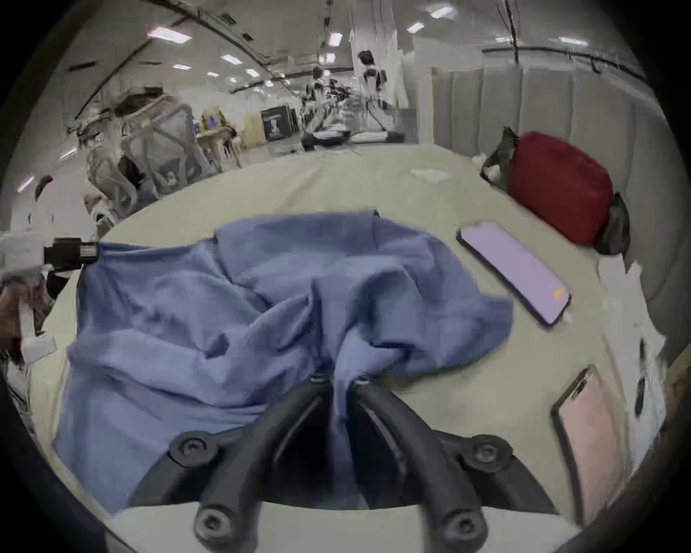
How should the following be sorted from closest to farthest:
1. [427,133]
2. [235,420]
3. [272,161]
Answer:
[235,420] → [272,161] → [427,133]

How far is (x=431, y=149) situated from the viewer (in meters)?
0.624

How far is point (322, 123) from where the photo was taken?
2.888 m

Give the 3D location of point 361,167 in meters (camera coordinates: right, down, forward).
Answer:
(0.041, -0.275, 0.471)

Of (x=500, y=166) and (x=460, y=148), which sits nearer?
(x=500, y=166)

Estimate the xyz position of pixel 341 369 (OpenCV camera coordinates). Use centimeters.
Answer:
(-0.2, 4.9, 10.1)

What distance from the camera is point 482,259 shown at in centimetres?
19.8

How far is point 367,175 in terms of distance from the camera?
41.9 cm

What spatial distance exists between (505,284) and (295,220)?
9.34 inches

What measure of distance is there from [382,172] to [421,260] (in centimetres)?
35.8

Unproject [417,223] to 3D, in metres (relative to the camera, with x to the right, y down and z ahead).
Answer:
(0.097, -0.071, 0.259)

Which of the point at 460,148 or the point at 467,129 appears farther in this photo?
the point at 460,148

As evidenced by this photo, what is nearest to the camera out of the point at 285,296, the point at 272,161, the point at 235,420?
the point at 235,420

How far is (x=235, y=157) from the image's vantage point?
1823 mm

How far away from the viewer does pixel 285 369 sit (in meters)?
0.108

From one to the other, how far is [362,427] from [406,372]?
2.42 inches

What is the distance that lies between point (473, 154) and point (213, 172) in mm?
1501

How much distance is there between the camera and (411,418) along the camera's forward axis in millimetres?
60

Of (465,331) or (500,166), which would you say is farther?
(500,166)

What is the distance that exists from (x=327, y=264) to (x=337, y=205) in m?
0.185

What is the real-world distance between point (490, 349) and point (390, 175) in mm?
395

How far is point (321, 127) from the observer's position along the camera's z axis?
2.952 m

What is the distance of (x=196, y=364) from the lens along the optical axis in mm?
101
